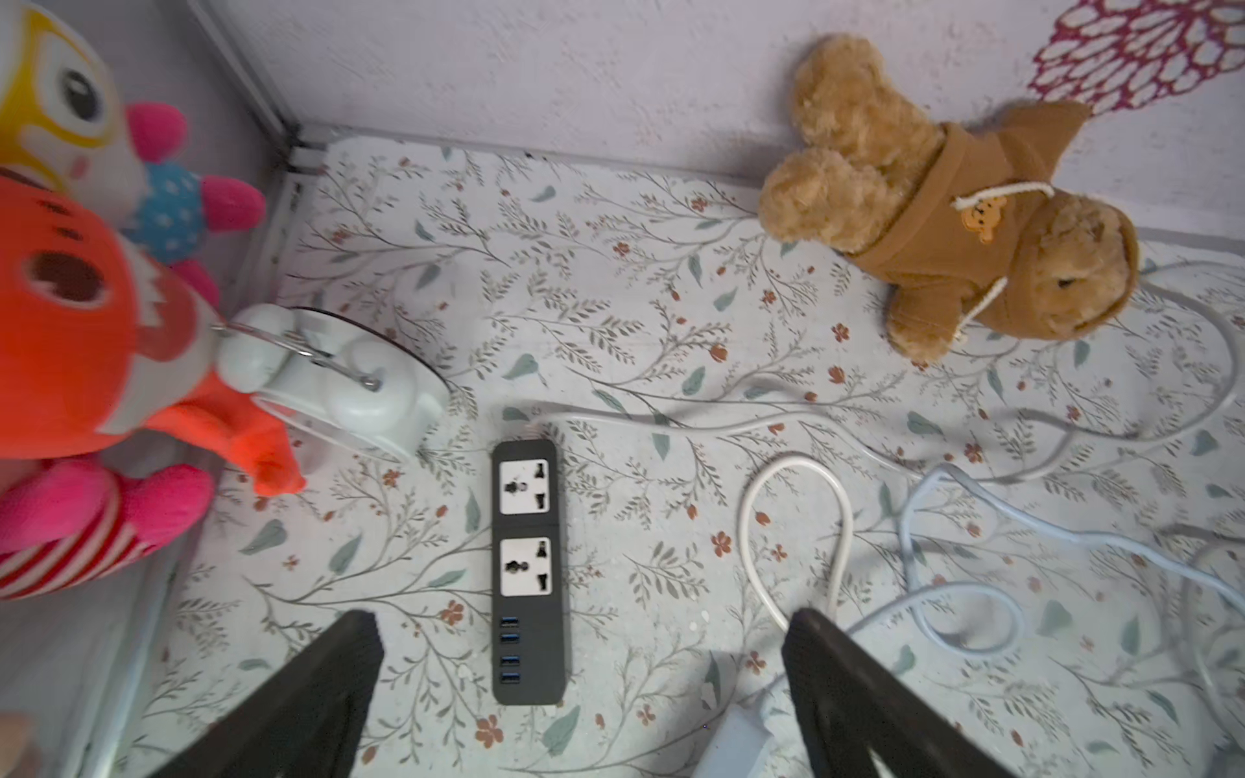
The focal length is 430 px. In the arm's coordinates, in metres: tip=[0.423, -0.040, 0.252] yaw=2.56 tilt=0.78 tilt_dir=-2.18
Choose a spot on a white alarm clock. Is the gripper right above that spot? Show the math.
White alarm clock: at (338, 378)
Going straight down, the gripper lands at: (582, 564)
Offset right in the picture ≈ -0.129 m
Offset up in the picture ≈ 0.093 m
Picture right, in the arm's axes = (cos(yaw), sin(yaw)) = (cos(2.56), sin(2.56)) = (-0.836, 0.549)
Picture up, in the arm's axes = (-sin(yaw), cos(yaw)) = (-0.549, -0.836)
Move = offset right * picture right + offset up * picture up = -0.129 * (-0.836, 0.549) + 0.093 * (-0.549, -0.836) = (0.057, -0.149) m
Target = tip + move = (0.423, -0.040) + (0.057, -0.149) = (0.480, -0.189) m
Length of the move = sqrt(0.057^2 + (-0.149)^2) = 0.160 m
Lined up (within 0.02 m)? 0.160 >= 0.02, so no
